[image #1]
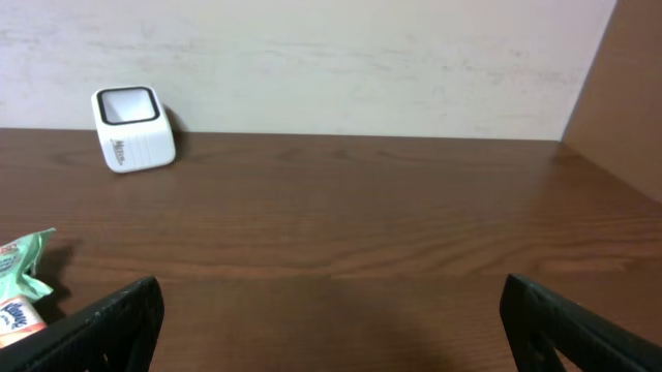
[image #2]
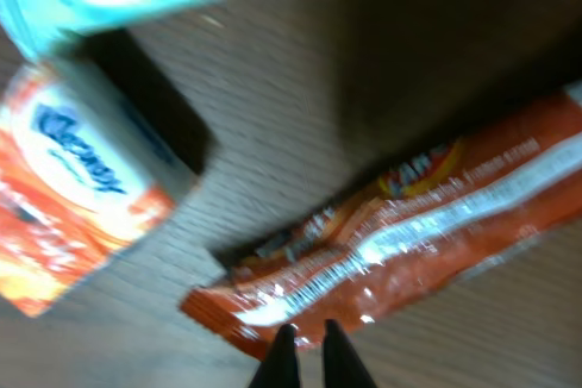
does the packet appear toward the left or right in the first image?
left
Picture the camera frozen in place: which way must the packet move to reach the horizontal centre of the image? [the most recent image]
left
